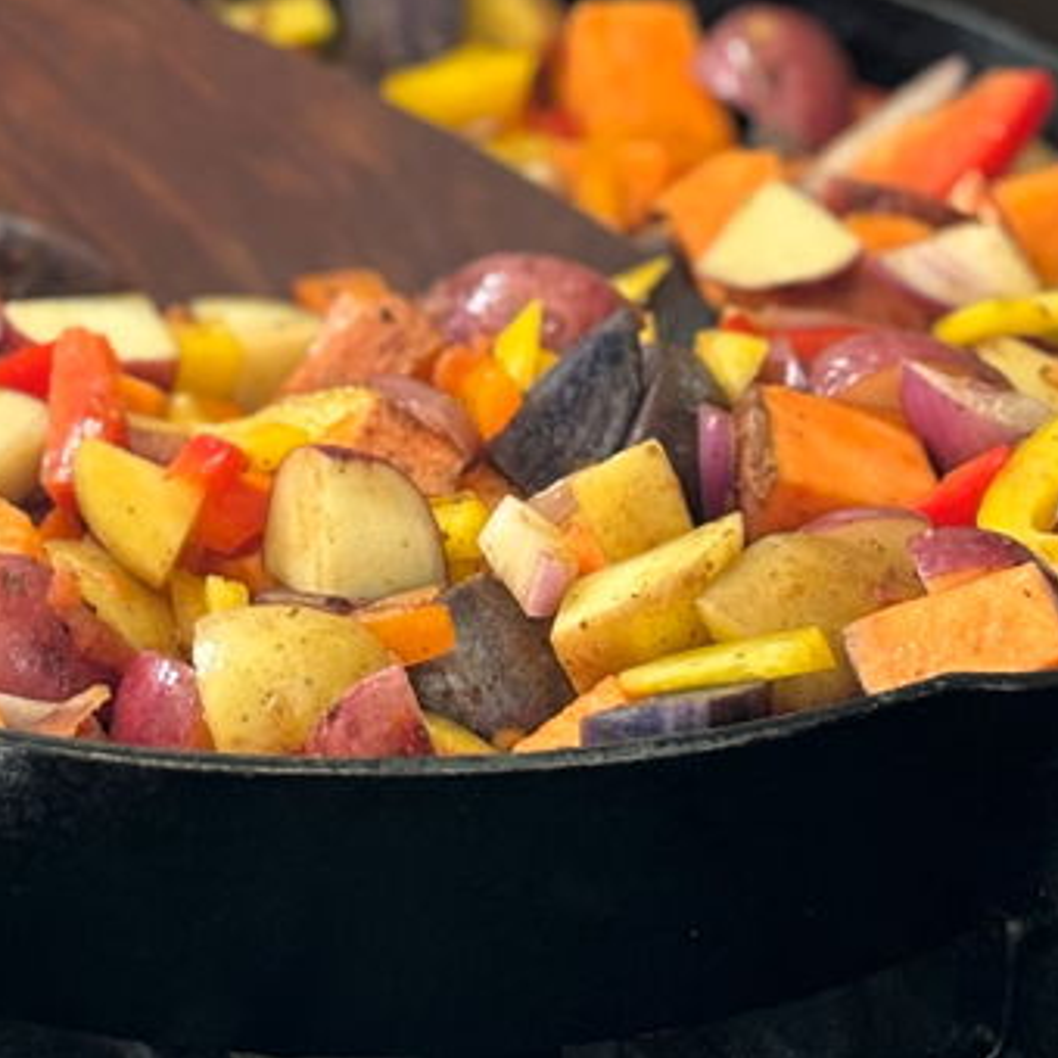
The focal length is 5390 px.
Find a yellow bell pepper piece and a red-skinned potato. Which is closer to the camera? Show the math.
Yellow bell pepper piece: pixel (732, 664), depth ≈ 82.7 cm
Red-skinned potato: pixel (514, 290), depth ≈ 93.9 cm
Depths: 82.7 < 93.9
Closer to the camera: yellow bell pepper piece
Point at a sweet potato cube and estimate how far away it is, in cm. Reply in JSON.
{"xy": [966, 630], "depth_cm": 82.3}
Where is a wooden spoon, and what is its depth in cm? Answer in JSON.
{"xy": [166, 107], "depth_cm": 100.7}
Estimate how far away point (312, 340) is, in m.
0.956
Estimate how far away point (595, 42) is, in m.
1.049
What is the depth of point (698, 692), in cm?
82.1
